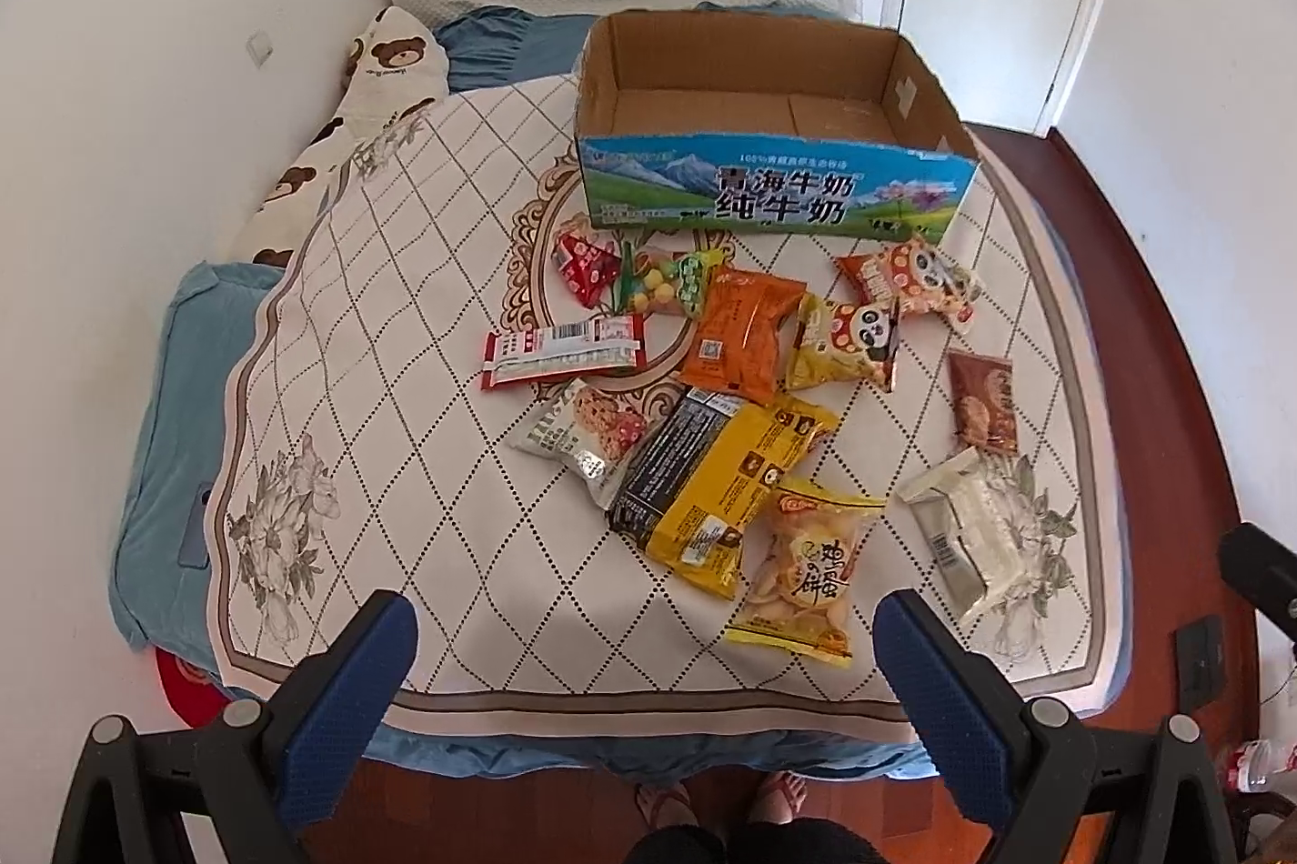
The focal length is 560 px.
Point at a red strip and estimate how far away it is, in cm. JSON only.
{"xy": [560, 352], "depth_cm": 44.2}
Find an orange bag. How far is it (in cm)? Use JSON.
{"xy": [739, 334], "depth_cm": 41.0}
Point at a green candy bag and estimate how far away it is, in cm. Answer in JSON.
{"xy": [671, 282], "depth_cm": 45.0}
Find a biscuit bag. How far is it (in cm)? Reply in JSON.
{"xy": [808, 573], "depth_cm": 35.4}
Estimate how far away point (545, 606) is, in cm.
38.3
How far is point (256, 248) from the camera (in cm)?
92.6
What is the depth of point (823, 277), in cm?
43.8
